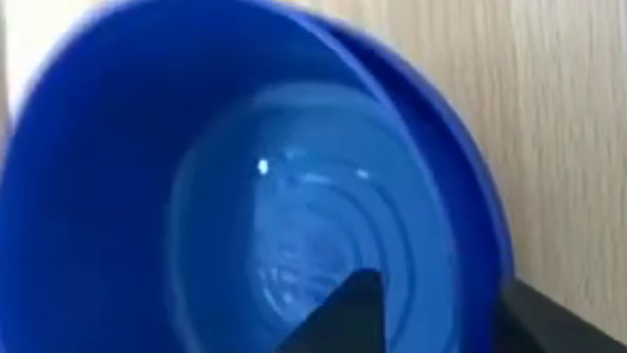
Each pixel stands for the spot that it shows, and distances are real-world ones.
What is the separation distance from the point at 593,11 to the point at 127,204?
0.403ft

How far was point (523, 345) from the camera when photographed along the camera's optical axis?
8.3 cm

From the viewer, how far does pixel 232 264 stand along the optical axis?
180 mm

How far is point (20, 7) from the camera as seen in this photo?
0.770 ft

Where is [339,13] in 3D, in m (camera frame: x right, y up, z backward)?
(0.007, 0.044, -0.190)

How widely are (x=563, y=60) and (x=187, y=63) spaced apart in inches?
3.54

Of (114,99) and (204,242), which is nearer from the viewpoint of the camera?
(114,99)

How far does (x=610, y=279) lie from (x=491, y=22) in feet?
0.231

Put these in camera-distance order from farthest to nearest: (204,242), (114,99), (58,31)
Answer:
(58,31) → (204,242) → (114,99)

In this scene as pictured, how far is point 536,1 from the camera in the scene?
6.63 inches

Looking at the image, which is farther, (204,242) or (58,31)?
(58,31)

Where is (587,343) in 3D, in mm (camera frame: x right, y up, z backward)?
(32, -19, -78)

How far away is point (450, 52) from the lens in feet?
0.581

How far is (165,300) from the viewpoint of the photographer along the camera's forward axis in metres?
0.182

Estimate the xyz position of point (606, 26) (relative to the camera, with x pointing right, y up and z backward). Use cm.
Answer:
(7.1, 3.6, -16.2)

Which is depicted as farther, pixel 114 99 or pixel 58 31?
pixel 58 31

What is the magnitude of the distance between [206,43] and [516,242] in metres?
0.089

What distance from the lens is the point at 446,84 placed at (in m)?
0.178

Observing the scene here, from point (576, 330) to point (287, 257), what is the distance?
3.98 inches

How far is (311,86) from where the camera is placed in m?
0.163

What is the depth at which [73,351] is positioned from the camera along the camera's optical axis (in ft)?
0.550

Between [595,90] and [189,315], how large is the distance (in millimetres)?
117

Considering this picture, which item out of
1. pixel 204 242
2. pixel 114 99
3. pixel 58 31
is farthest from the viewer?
pixel 58 31
